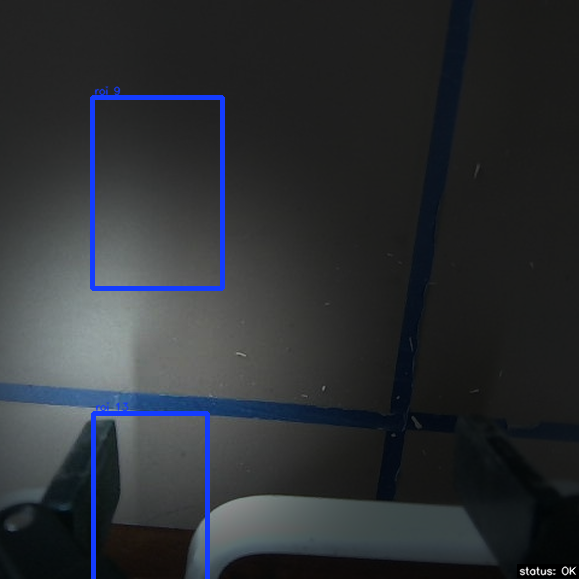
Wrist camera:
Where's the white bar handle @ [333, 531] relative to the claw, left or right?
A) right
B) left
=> A)
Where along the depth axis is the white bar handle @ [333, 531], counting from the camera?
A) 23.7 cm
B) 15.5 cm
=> B)
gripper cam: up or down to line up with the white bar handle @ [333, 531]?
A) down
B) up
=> A)
